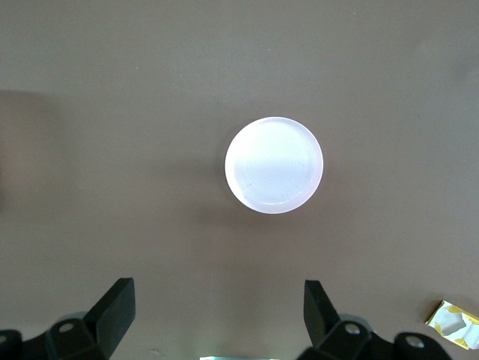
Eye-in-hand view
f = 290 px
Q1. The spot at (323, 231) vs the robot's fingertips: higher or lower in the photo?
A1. higher

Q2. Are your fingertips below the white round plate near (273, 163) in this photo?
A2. yes

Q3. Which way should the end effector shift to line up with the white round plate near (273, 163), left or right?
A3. right

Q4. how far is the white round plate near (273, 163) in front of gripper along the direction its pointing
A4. around 39.9 centimeters

